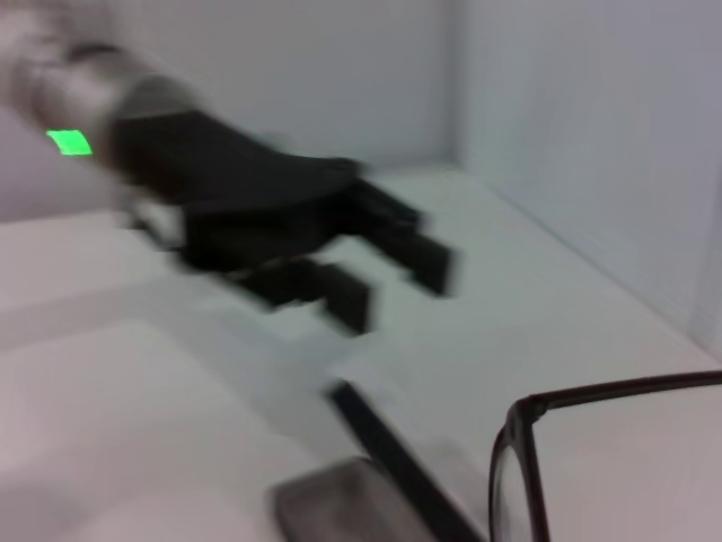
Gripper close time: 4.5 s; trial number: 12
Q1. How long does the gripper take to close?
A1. 4.5 seconds

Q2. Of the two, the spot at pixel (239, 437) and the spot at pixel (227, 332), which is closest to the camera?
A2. the spot at pixel (239, 437)

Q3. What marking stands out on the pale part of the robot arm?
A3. There is a small bright green patch on it.

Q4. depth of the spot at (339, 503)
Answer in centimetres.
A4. 37.0 cm

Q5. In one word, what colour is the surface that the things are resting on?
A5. White

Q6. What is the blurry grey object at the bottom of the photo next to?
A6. A long, thin black object

